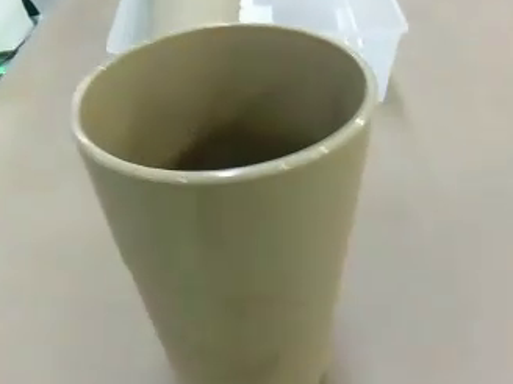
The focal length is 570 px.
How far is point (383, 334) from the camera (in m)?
0.276
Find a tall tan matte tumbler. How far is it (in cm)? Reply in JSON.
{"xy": [222, 135], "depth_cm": 20.7}
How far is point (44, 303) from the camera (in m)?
0.308
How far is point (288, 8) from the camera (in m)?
0.575
